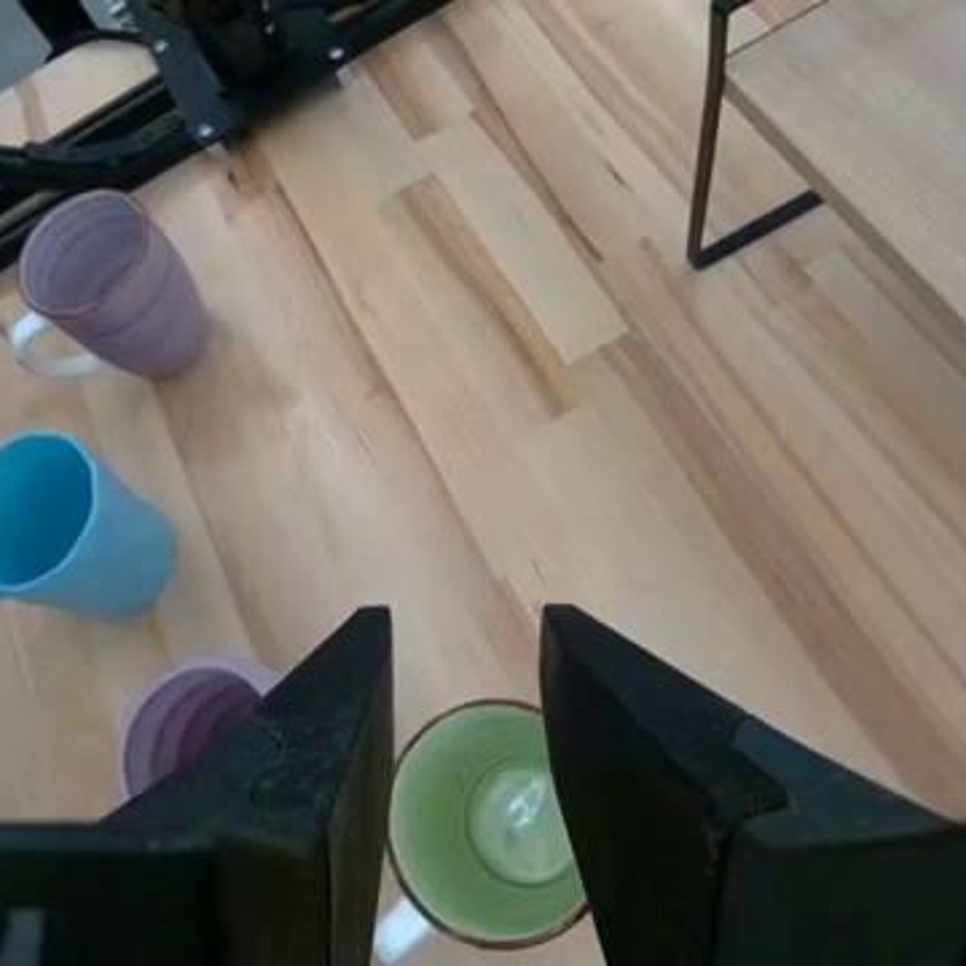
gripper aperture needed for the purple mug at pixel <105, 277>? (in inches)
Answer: Around 3.8 inches, I'd say.
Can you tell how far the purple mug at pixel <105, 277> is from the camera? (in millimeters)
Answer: Close to 517 millimeters.
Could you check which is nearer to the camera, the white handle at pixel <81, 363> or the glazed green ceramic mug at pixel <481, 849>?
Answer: It's the glazed green ceramic mug.
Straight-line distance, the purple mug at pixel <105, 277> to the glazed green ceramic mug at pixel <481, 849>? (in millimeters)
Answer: Straight line: 380 millimeters.
